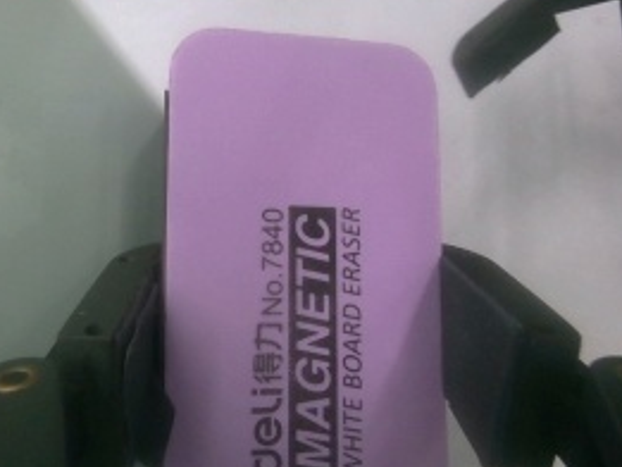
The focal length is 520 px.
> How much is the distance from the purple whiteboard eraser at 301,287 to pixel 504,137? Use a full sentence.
Pixel 504,137 lies at a distance from the purple whiteboard eraser at 301,287 of about 8.5 inches.
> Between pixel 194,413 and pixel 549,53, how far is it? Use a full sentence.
Taking depth into account, pixel 549,53 and pixel 194,413 are 11.8 inches apart.
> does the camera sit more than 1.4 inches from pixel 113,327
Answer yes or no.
yes
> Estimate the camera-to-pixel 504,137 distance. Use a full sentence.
In camera coordinates, pixel 504,137 has a depth of 10.6 inches.
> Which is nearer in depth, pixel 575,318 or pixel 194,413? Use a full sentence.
Looking at pixel 575,318 and pixel 194,413, the camera sits closer to pixel 194,413.
